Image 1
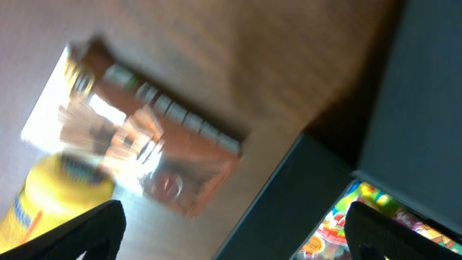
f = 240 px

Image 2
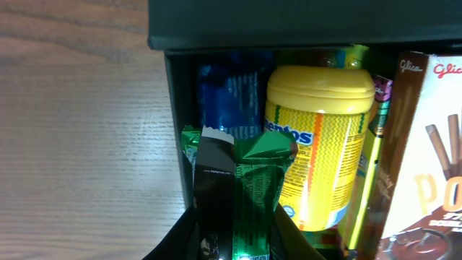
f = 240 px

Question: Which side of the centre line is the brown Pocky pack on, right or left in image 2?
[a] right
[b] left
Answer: [a]

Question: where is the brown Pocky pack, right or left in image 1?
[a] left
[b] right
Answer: [a]

